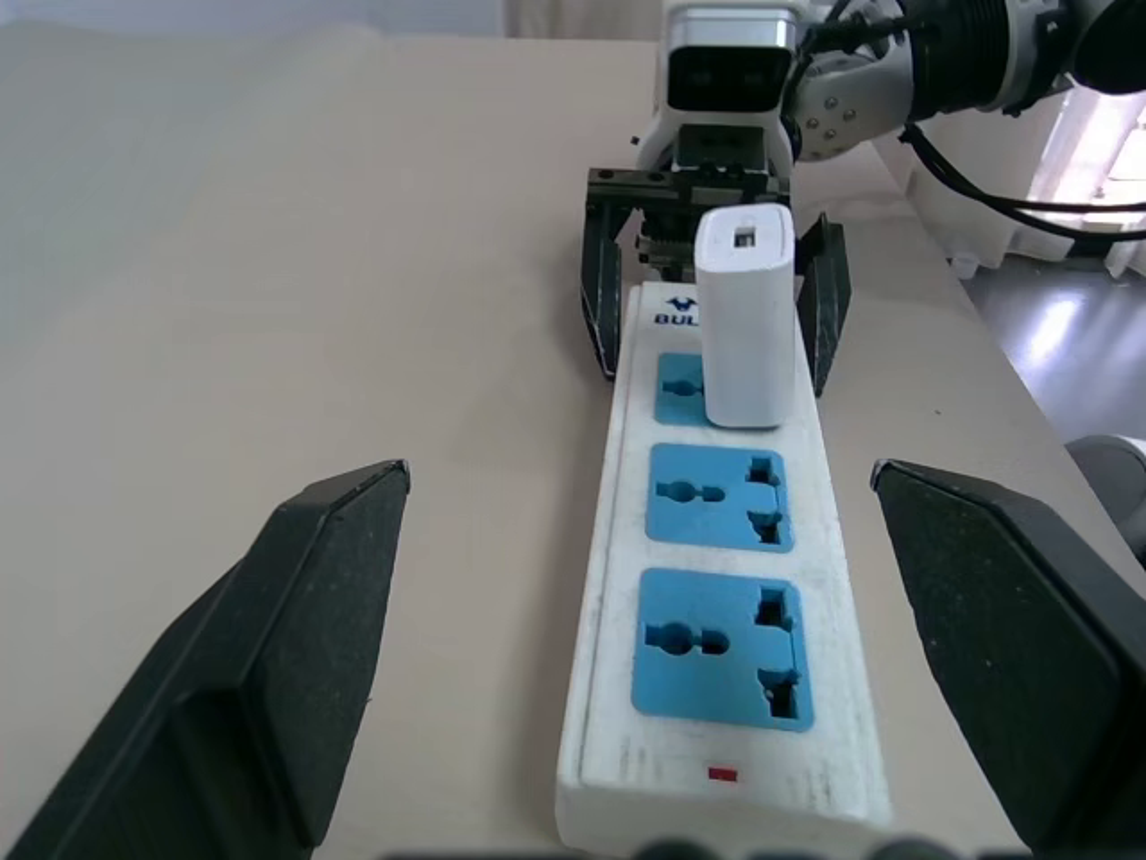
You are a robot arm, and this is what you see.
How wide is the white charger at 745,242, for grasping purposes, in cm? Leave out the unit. 2.2
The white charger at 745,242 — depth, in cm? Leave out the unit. 17.0
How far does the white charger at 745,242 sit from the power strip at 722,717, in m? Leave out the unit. 0.107
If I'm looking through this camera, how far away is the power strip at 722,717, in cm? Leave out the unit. 13.0
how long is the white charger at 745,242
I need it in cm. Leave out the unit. 5.7
